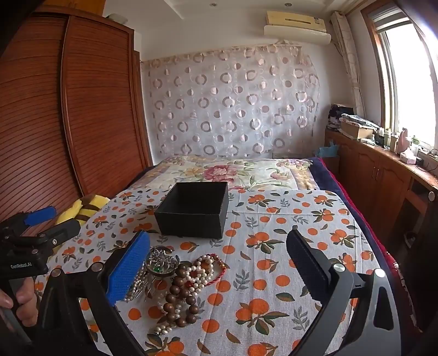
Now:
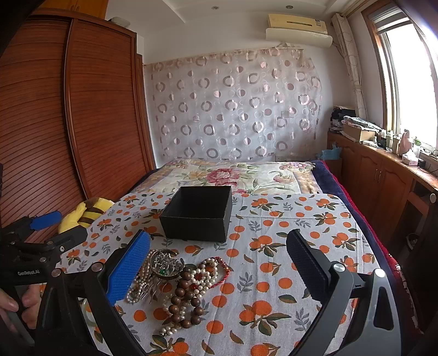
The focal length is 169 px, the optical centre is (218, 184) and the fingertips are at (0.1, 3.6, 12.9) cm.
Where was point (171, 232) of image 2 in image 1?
[166, 229]
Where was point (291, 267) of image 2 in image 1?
[289, 265]
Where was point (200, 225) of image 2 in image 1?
[196, 220]
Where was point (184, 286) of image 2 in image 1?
[179, 283]
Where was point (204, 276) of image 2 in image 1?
[199, 273]
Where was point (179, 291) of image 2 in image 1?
[174, 289]
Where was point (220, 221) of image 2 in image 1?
[216, 217]
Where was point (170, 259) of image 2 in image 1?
[165, 256]
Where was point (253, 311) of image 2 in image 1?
[249, 309]
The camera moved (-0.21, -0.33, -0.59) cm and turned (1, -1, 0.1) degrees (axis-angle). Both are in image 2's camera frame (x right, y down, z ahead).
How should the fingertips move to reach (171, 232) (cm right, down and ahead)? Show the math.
In image 1: (166, 229)
Lens distortion: small
Corrected for the turn = (166, 229) rotated by (-1, 1, -0.1) degrees = (169, 232)
Parallax in x = 169 - 171 = -2 px, too small to triangulate
Estimated depth: about 31.6 cm
Right of the camera: about -9.2 cm
Down from the camera: about 9.4 cm
From the fingertips = (right, down, depth) - fingertips = (-9.2, 9.4, 31.6) - (0.1, 3.6, 12.9) = (-9.3, 5.8, 18.7) cm
Between the fingers? no
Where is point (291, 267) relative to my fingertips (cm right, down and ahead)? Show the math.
In image 1: (289, 265)
Lens distortion: too large to triangulate
Estimated depth: about 22.8 cm
Right of the camera: about 11.8 cm
Down from the camera: about 13.3 cm
From the fingertips = (right, down, depth) - fingertips = (11.8, 13.3, 22.8) - (0.1, 3.6, 12.9) = (11.7, 9.7, 9.9) cm
Between the fingers? no
